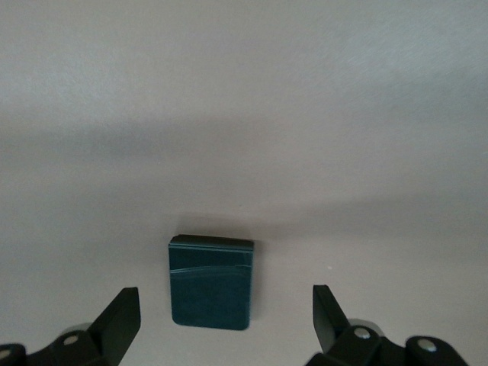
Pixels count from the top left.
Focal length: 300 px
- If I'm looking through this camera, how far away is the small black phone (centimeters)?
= 24.5
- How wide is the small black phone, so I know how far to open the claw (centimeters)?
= 6.8
